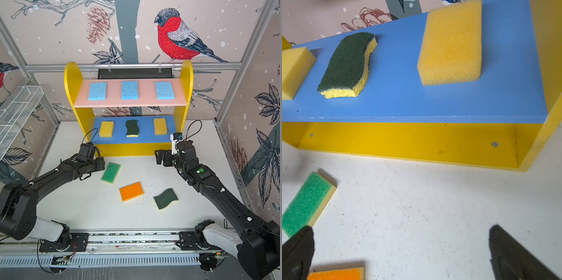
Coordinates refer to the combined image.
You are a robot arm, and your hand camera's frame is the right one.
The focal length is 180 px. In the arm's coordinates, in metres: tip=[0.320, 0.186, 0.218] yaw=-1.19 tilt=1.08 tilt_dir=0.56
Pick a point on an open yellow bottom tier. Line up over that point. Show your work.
Open yellow bottom tier: at (409, 142)
Where the gripper would land: (446, 247)
Error right in the image ≈ -0.045 m
Error up in the image ≈ 0.169 m
Image right, in the arm's axes = (cos(yaw), sin(yaw)) = (cos(-1.19), sin(-1.19)) = (0.372, -0.928)
Image up, in the arm's axes = (-sin(yaw), cos(yaw)) = (0.928, 0.372)
Move = error right × image right + error up × image up = -0.045 × (0.372, -0.928) + 0.169 × (0.928, 0.372) = (0.140, 0.105) m
Target = tip + move = (0.320, 0.186) + (0.140, 0.105) = (0.460, 0.291) m
Distance to move = √(0.140² + 0.105²) = 0.175 m
Lined up already (within 0.02 m)? 0.175 ≥ 0.02, so no
